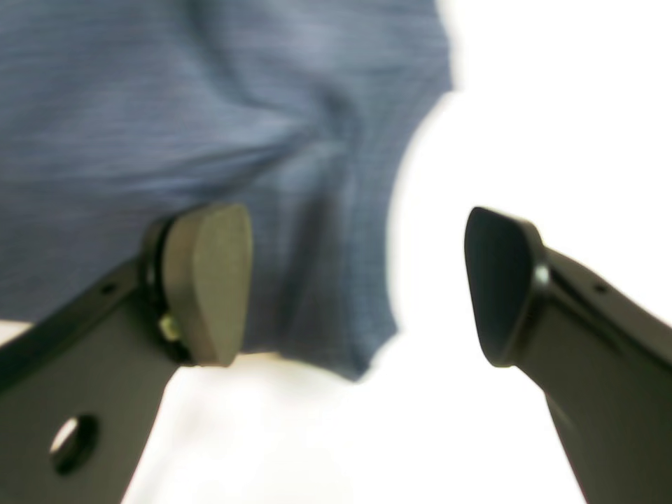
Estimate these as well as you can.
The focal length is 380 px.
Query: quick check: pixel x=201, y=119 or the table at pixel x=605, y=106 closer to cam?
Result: Of pixel x=201, y=119 and the table at pixel x=605, y=106, the one in front from the camera's view is pixel x=201, y=119.
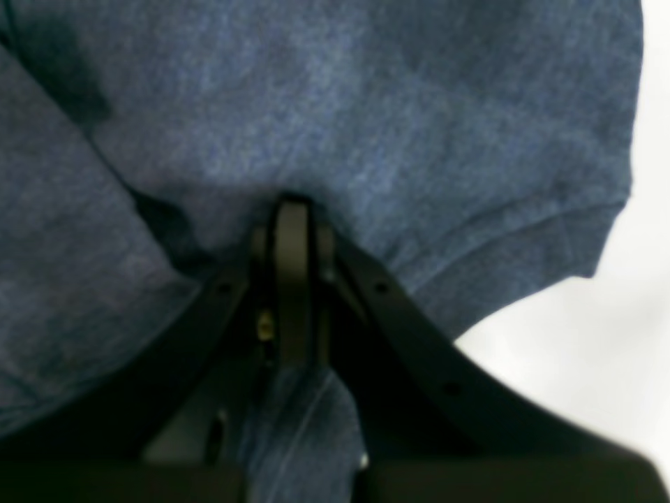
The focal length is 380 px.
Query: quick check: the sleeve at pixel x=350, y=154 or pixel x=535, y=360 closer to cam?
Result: Of the sleeve at pixel x=350, y=154 and pixel x=535, y=360, the one in front from the camera's view is the sleeve at pixel x=350, y=154.
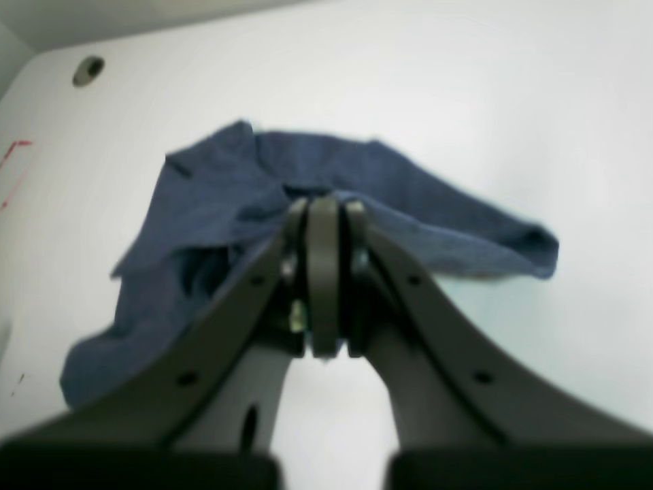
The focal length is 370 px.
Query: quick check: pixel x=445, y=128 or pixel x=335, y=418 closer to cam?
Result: Of pixel x=445, y=128 and pixel x=335, y=418, the one in front from the camera's view is pixel x=335, y=418.
